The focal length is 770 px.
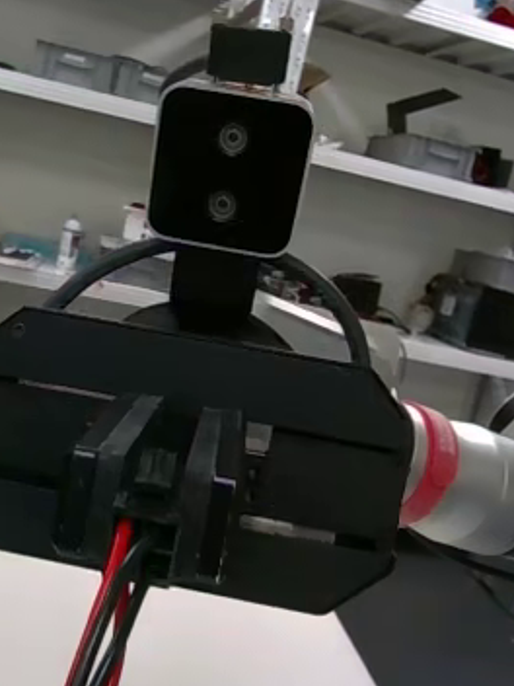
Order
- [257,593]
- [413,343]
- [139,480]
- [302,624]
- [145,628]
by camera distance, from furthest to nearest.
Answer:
[413,343], [302,624], [145,628], [257,593], [139,480]

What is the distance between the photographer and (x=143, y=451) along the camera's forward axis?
0.467ft

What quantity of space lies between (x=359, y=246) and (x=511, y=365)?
737mm

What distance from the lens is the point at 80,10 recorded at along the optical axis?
2.722 meters

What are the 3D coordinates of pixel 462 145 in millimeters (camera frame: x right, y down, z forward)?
(745, -720, 2955)

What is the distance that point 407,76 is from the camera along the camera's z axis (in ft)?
10.092

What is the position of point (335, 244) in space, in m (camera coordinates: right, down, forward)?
(0.304, -0.383, 3.109)

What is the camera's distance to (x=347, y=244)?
10.239 feet

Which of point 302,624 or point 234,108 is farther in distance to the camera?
point 302,624

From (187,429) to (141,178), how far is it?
279.3 centimetres

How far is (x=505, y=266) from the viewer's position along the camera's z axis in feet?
9.631

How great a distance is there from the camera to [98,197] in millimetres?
2847

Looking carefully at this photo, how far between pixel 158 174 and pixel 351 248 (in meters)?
2.954

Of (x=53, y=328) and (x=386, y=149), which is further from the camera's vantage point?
(x=386, y=149)

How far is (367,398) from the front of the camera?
0.189 meters

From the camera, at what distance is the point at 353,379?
19.0cm

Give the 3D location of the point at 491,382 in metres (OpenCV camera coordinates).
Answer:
(0.946, 0.169, 3.216)

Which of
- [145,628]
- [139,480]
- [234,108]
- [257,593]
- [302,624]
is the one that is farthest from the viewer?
[302,624]

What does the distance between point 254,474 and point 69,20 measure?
285.8 centimetres

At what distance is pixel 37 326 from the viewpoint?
0.190 metres

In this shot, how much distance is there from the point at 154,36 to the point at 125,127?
335 millimetres

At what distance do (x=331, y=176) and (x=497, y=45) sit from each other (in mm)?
703

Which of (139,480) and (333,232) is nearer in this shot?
(139,480)
